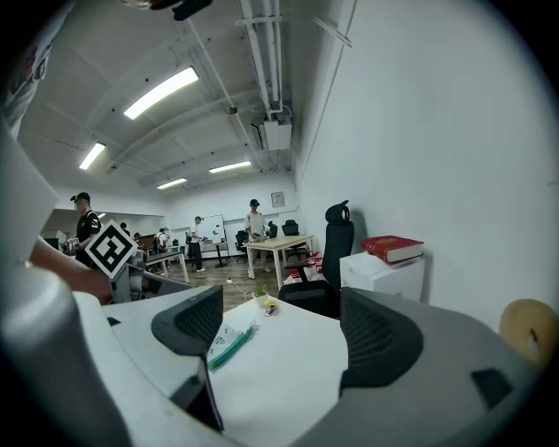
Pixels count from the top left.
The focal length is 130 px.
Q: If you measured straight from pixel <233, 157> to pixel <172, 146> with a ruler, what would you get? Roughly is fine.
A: The straight-line distance between pixel <233, 157> and pixel <172, 146> is 6 ft.
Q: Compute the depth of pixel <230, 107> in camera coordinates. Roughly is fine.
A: From the lens, pixel <230, 107> is about 5 ft away.
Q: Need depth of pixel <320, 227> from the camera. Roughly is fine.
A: The distance from the camera to pixel <320, 227> is 7 ft.
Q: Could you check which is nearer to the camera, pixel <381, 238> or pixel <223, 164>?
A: Comparing pixel <381, 238> and pixel <223, 164>, the smaller distance from the camera belongs to pixel <381, 238>.
